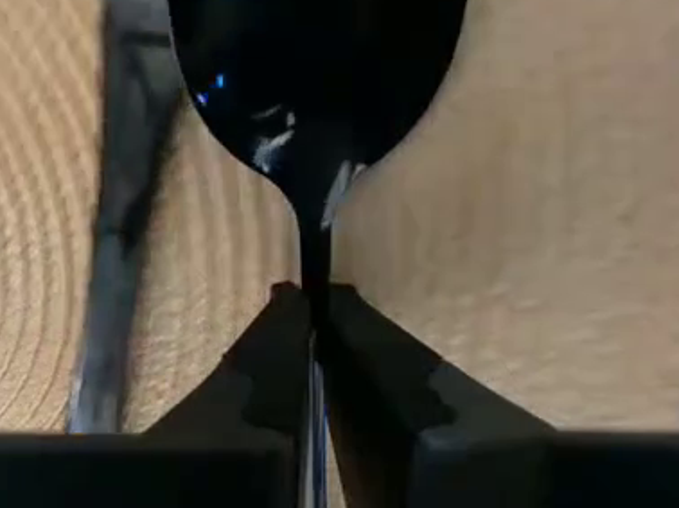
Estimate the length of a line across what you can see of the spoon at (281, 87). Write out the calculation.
Real size ≈ 4.1 cm
Edge pixels: (187, 87), (439, 87)
Size in the image = 439 - 187 = 252 px
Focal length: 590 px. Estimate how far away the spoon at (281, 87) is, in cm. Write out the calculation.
Distance from the camera = focal length × real size / size in the image = 590 × 4.1 / 252 = 9.6 cm
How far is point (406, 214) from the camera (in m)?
0.10
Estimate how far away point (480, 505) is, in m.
0.05
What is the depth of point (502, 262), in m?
0.10
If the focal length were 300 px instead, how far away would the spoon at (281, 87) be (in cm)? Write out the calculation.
Distance from the camera = focal length × real size / size in the image = 300 × 4.1 / 252 = 4.9 cm
